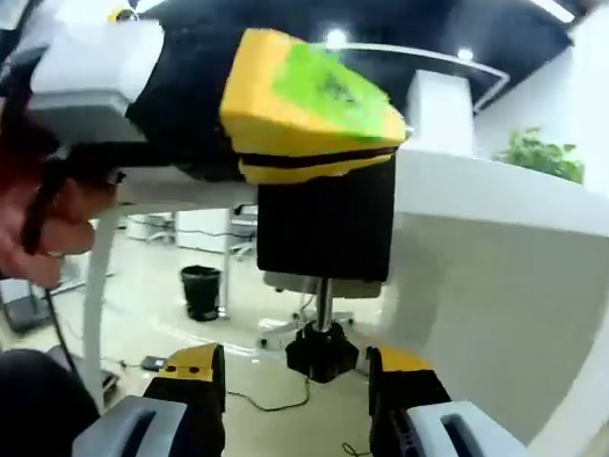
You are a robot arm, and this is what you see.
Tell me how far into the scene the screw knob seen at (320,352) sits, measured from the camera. I'd say 103 millimeters.
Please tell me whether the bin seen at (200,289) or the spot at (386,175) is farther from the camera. That would be the bin seen at (200,289).
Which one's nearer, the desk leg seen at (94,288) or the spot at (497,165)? The spot at (497,165) is nearer the lens.
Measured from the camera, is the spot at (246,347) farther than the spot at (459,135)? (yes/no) no
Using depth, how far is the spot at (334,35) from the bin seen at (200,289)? ~3058 millimeters
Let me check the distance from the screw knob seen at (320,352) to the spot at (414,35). Just about 3353 millimeters.
